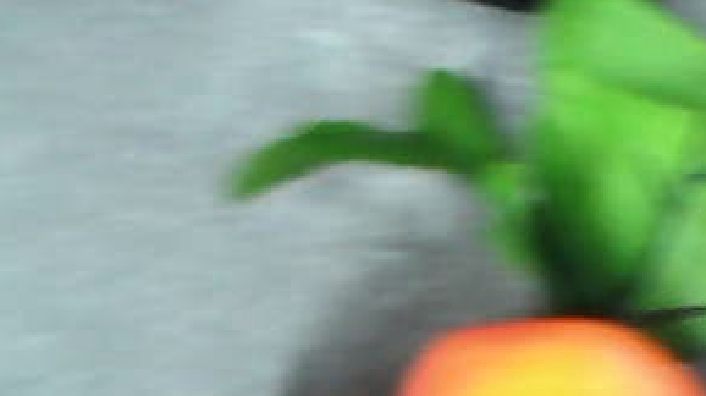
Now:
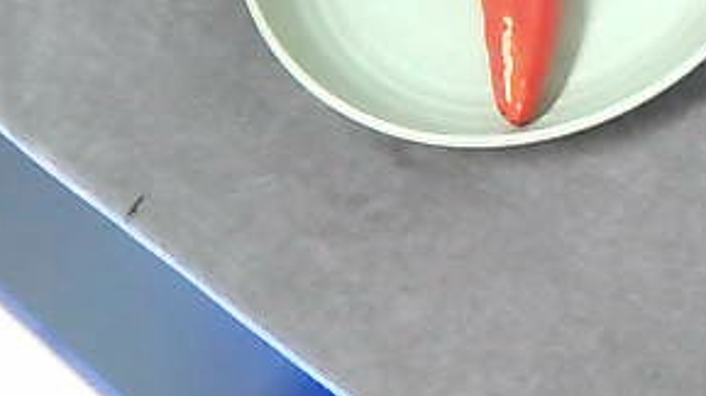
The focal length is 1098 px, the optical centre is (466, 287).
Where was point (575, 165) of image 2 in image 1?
out of view
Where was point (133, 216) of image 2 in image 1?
out of view
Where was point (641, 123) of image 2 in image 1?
out of view
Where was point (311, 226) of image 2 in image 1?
out of view
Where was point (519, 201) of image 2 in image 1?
out of view
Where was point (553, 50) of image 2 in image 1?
out of view
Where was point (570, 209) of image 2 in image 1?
out of view
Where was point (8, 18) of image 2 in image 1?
out of view
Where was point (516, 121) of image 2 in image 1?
out of view
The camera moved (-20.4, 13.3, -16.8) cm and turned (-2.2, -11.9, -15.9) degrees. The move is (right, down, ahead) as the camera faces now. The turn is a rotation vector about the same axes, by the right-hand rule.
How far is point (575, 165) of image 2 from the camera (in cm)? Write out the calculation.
In image 1: out of view, so can't triangulate
Depth ~ 36.5 cm
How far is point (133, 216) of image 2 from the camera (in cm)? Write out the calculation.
In image 1: out of view, so can't triangulate
Depth ~ 39.7 cm
